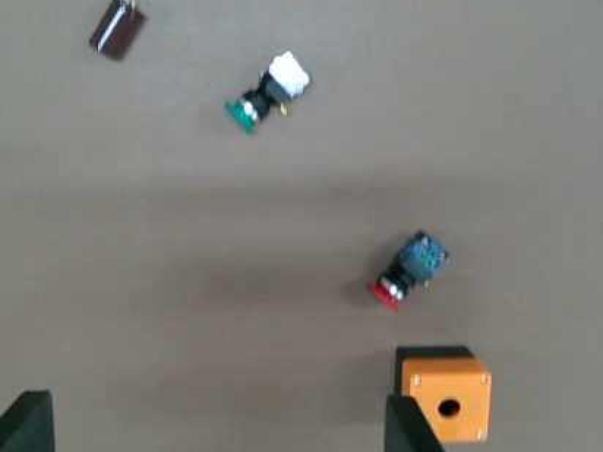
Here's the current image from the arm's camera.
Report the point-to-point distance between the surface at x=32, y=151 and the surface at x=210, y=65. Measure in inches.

Approx. 7.7 inches.

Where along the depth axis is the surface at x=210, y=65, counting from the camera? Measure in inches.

Approx. 20.9 inches.

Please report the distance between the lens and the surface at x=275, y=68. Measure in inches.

Approx. 20.1 inches.

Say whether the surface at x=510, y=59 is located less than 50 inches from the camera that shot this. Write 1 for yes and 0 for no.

1

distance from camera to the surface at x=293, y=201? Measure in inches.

Approx. 22.3 inches.

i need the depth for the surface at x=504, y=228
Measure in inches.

Approx. 23.1 inches.

